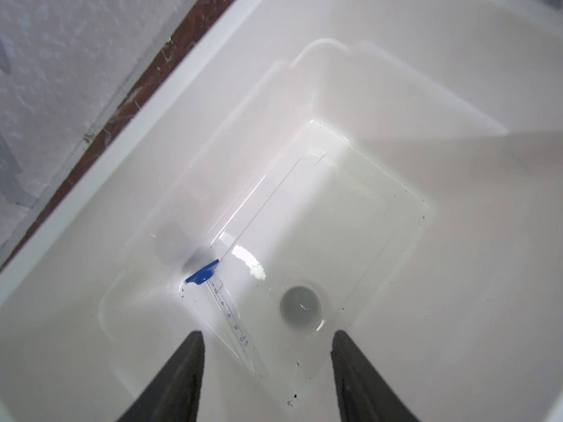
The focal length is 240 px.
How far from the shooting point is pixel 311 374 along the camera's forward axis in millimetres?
261

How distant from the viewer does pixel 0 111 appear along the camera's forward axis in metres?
0.250

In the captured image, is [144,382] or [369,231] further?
[369,231]

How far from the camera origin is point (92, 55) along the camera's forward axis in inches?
11.84

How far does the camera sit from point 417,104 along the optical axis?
20.0 cm

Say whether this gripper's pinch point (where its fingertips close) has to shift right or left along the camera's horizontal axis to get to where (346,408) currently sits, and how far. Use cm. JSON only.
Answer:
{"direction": "right", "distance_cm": 2.8}

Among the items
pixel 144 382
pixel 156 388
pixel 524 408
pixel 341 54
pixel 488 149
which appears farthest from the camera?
pixel 341 54

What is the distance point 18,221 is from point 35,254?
0.318 meters

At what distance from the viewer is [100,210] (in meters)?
0.133

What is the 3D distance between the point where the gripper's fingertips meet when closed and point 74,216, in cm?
12.0

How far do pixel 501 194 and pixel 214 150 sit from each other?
0.230m

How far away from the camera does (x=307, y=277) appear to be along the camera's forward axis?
0.908 feet

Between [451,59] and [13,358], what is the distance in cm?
30.3

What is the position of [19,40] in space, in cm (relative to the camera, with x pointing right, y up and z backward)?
(-28.2, 17.1, -23.8)

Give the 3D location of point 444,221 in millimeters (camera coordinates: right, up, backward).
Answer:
(171, -10, -261)

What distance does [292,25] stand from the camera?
177mm

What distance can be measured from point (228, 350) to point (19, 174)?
347mm

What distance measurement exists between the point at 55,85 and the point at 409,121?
0.411m

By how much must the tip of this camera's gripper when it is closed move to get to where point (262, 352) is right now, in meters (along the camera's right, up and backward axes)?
(-0.016, -0.098, -0.172)

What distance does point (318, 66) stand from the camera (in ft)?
0.733

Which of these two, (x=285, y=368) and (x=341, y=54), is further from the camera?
(x=285, y=368)

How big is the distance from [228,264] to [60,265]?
16.6cm

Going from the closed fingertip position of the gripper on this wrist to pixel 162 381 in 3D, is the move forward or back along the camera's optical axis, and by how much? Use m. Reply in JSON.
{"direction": "back", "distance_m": 0.027}

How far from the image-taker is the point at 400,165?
270 millimetres

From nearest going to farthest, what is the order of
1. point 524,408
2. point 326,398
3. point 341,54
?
point 524,408 → point 341,54 → point 326,398

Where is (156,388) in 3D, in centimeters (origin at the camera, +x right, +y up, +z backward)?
(-3.5, -4.7, -6.5)

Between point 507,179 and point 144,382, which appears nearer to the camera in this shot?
point 144,382
